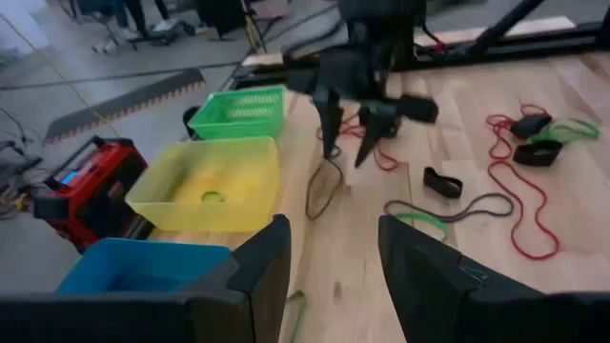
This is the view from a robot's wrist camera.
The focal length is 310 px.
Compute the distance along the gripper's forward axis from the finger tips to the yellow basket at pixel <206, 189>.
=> About 13.7 inches, forward only.
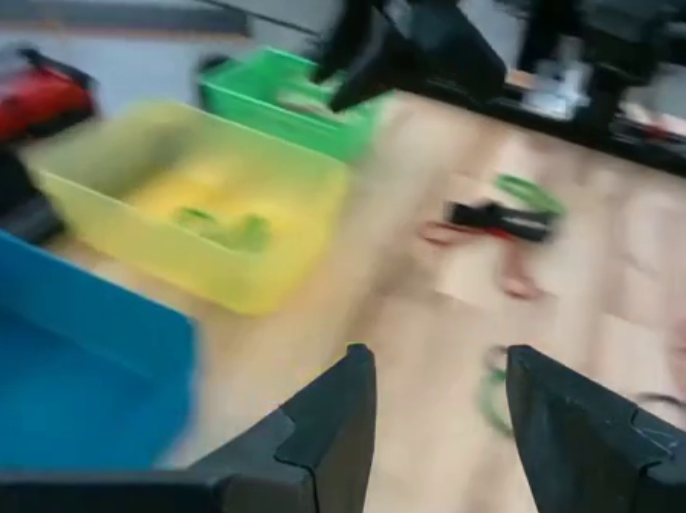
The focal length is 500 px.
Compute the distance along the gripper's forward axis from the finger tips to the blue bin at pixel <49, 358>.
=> About 6.5 inches, forward only.
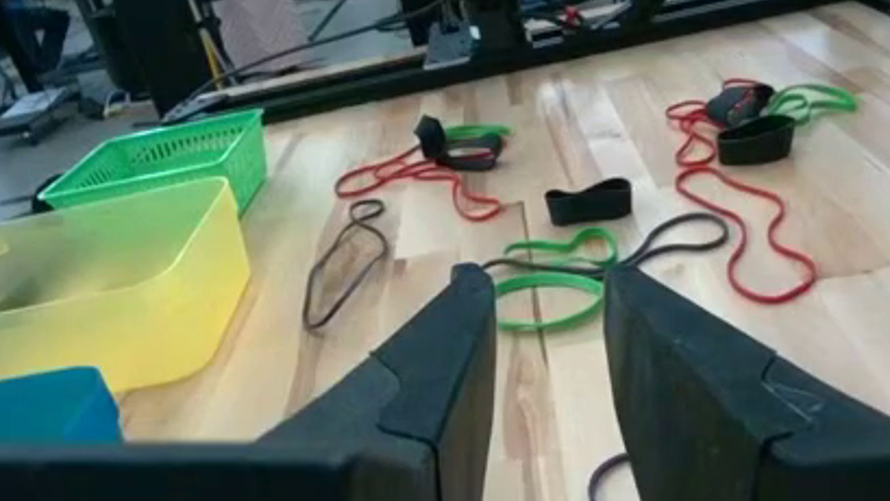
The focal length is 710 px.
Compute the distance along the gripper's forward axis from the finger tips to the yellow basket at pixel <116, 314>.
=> About 8.2 inches, forward only.
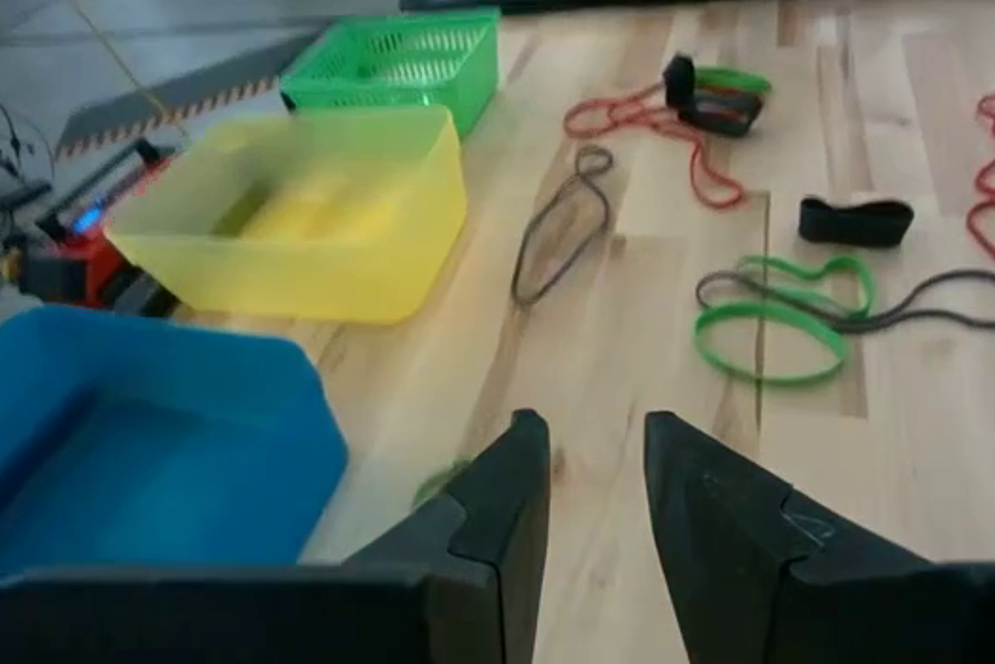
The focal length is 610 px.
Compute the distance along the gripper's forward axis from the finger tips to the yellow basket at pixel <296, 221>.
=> About 13.1 inches, forward only.
